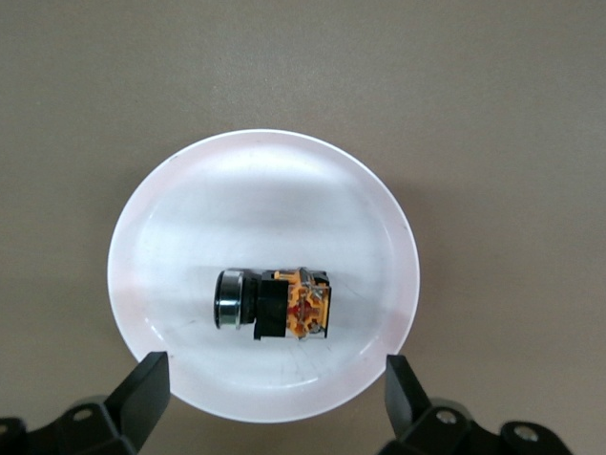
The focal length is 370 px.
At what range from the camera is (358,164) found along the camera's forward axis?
207mm

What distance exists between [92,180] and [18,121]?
51 millimetres

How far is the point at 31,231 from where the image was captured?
22.8 cm

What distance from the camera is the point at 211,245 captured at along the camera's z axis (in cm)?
22.8

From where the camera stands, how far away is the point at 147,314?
0.232 metres

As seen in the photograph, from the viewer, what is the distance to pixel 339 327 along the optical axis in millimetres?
240

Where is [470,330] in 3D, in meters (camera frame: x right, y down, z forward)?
(0.113, 0.069, 0.245)

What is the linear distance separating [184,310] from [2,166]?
0.452 feet

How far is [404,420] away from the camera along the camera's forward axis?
0.392 ft

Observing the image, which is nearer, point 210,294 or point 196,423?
point 210,294

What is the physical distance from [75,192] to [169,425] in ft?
0.559

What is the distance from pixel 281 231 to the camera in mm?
227

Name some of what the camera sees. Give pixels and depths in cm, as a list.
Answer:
- orange switch [274,304]: 20.6 cm

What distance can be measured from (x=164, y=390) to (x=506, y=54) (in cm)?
24.6

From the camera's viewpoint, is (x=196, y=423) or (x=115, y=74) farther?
(x=196, y=423)

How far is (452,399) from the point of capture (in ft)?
0.838

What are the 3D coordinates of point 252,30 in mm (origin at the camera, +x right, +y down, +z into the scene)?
(-28, -110, 205)

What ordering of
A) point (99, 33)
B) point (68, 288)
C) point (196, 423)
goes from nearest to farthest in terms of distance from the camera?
point (99, 33) → point (68, 288) → point (196, 423)
